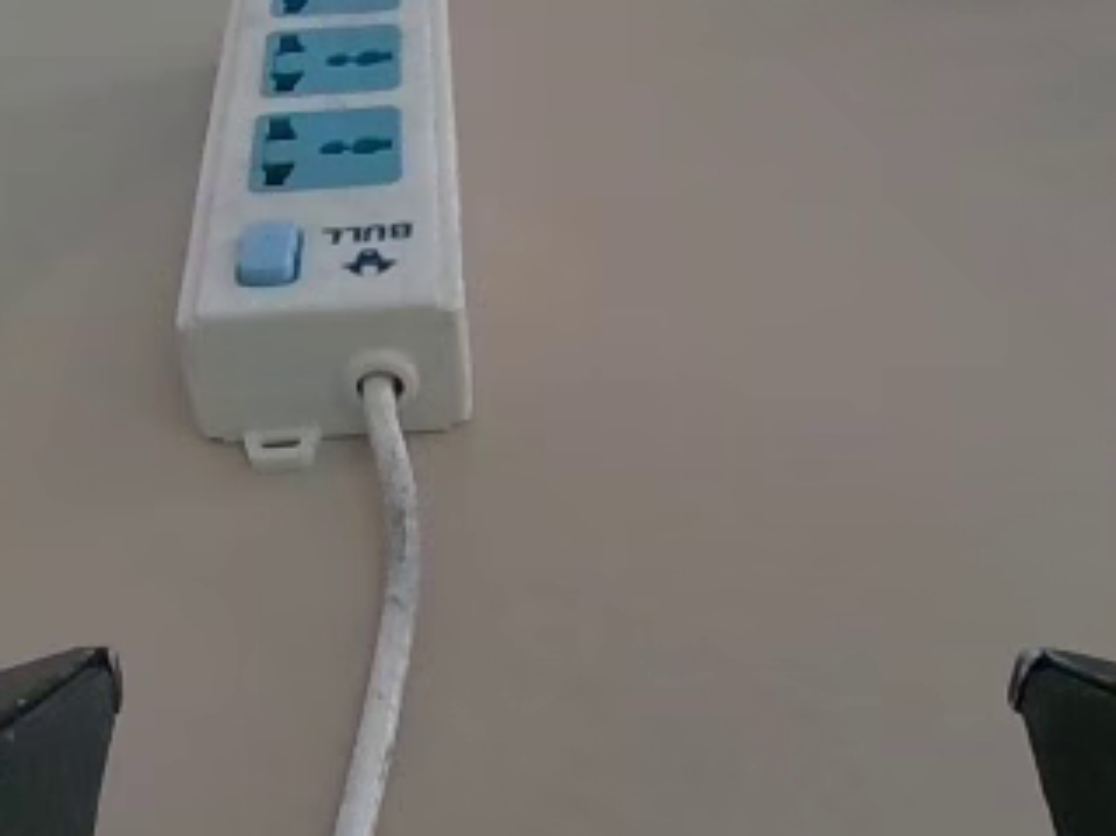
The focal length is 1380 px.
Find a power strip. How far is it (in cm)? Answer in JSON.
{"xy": [330, 246], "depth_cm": 26.9}
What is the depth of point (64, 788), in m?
0.091
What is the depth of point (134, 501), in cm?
28.2
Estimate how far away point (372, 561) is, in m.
0.265
